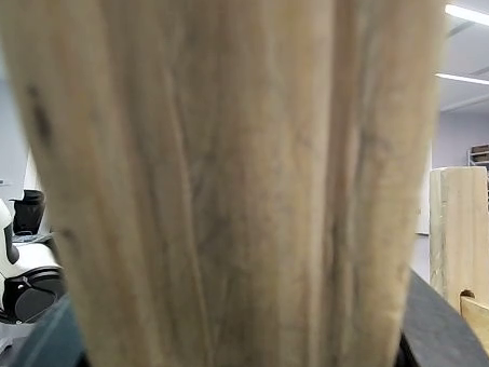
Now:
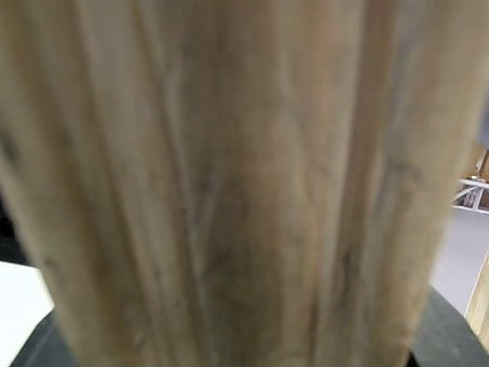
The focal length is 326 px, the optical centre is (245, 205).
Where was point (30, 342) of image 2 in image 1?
on the gripper
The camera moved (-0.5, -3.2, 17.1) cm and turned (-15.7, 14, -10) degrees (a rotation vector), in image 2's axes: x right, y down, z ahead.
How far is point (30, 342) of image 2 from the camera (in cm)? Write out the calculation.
In image 1: it moves with the camera, so can't triangulate
Estimated depth ≈ 6.6 cm
